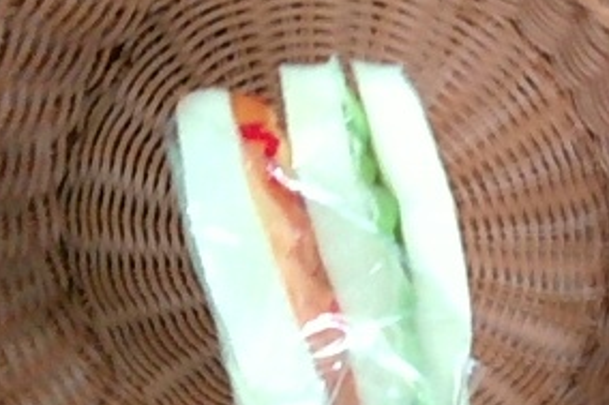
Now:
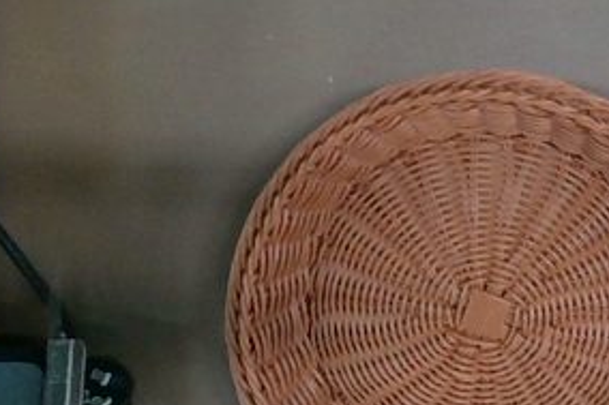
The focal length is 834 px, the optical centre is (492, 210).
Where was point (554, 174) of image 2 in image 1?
[504, 73]
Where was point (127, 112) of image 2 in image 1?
out of view
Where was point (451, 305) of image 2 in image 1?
hidden
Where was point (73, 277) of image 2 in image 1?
out of view
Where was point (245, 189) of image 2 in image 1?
out of view
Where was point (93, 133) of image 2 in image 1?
out of view
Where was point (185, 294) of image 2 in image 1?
out of view
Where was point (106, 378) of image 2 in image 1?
out of view
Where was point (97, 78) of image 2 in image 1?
out of view
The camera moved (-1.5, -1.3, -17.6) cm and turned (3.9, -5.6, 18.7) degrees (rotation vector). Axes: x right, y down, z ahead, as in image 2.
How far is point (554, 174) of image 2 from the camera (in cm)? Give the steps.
In image 1: (504, 73)
Lens distortion: small
Corrected for the turn = (504, 73) rotated by (-3.9, 5.6, -18.7) degrees = (549, 120)
Parallax in y = 120 - 174 = -54 px
Pixels from centre = 120 - 210 = -90 px
Depth = (focal length * move down - pixels from centre * move ahead) / parallax = (834 * (-1.3) - (-90) * (-17.6)) / (-54) = (-1084.2 - 1584) / (-54) = -2668.2 / (-54) = 49.4 cm
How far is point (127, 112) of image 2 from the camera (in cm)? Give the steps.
In image 1: out of view, so can't triangulate
Depth ≈ 50.7 cm
